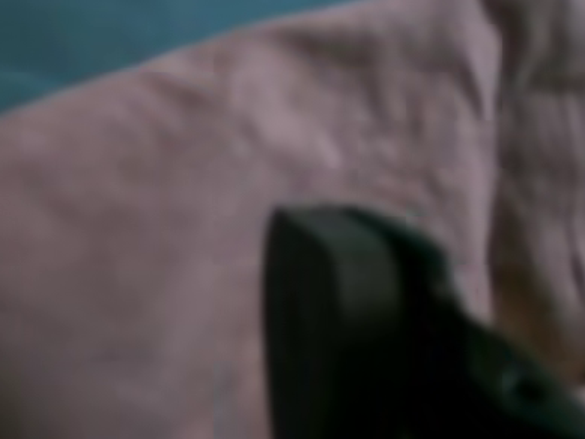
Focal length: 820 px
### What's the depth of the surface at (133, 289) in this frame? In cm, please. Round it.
about 16 cm

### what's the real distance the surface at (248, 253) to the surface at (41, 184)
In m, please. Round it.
about 0.05 m

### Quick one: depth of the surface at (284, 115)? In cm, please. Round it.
about 19 cm

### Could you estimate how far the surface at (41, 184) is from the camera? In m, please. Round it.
about 0.16 m

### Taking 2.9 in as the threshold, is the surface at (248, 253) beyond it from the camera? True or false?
true

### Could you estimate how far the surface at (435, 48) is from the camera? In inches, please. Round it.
about 9 in

